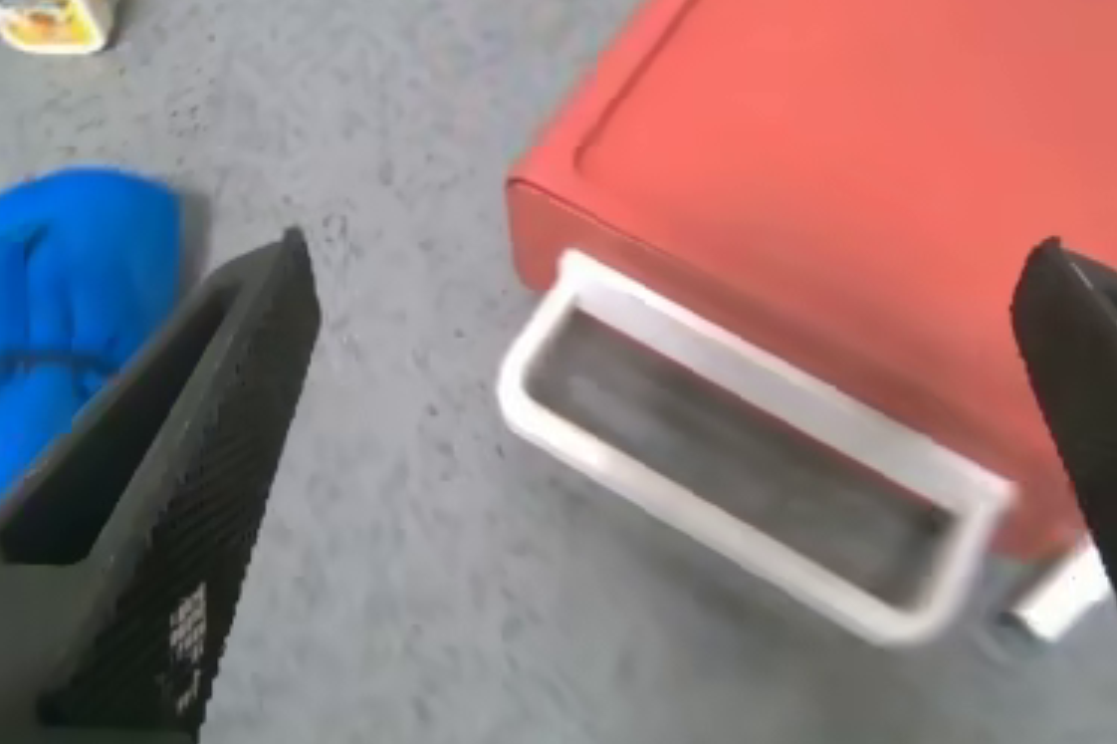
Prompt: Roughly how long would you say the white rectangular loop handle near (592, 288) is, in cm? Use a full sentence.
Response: End to end, the white rectangular loop handle near (592, 288) spans about 15 centimetres.

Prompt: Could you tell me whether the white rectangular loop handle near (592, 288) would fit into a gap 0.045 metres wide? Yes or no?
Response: No

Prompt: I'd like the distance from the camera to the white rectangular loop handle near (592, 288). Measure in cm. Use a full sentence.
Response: The range from the camera to the white rectangular loop handle near (592, 288) is 31 centimetres.

